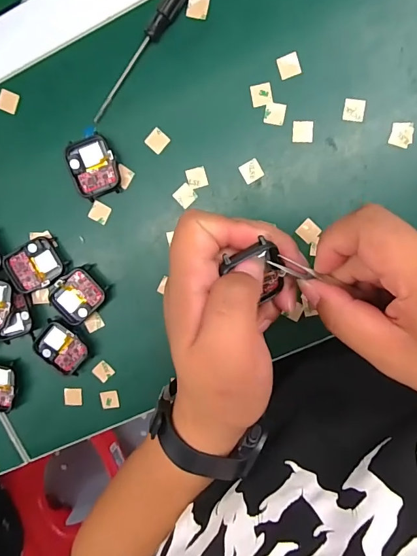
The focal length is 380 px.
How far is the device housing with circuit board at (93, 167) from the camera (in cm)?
30.5
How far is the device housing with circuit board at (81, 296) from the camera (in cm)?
32.4
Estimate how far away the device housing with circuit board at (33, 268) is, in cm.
31.9
